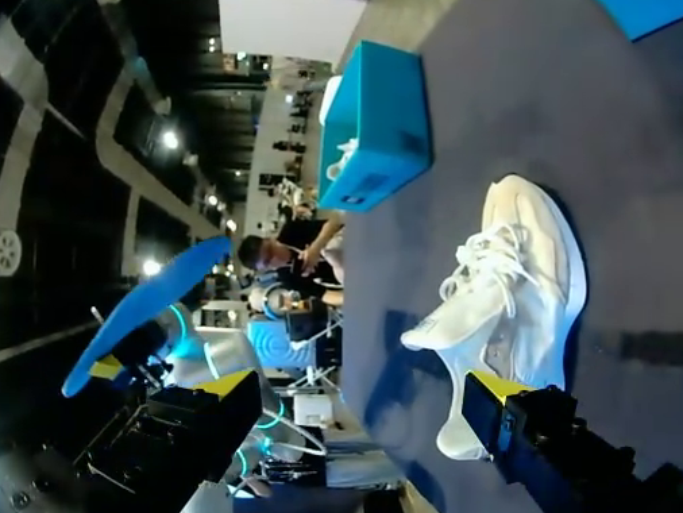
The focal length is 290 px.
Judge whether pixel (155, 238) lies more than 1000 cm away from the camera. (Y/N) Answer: N
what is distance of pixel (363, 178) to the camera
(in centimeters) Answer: approximately 57 cm
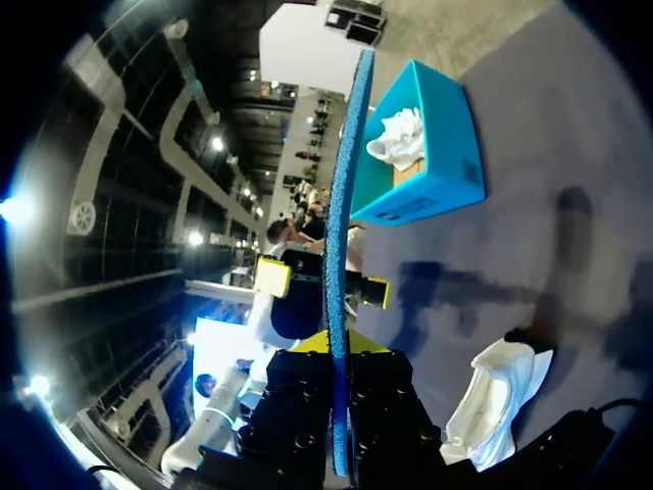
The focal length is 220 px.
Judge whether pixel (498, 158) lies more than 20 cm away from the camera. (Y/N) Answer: Y
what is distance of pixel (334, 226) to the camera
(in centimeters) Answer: approximately 8 cm
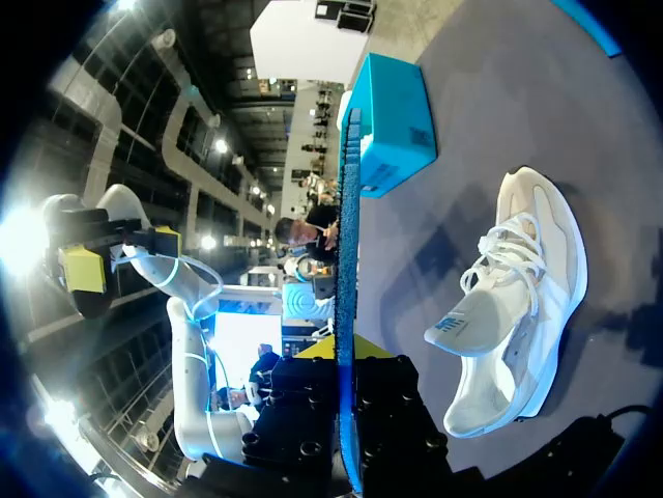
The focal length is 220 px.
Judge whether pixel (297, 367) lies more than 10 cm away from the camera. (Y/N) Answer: N
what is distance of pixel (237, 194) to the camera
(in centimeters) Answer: approximately 703 cm
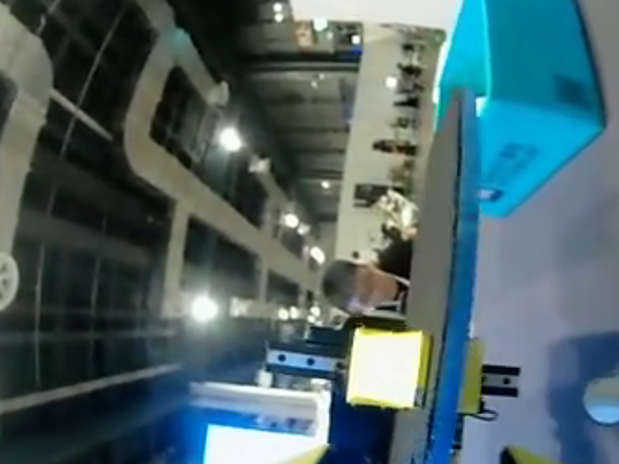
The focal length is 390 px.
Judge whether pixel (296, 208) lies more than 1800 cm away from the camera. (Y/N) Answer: N
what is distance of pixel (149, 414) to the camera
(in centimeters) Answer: approximately 583 cm
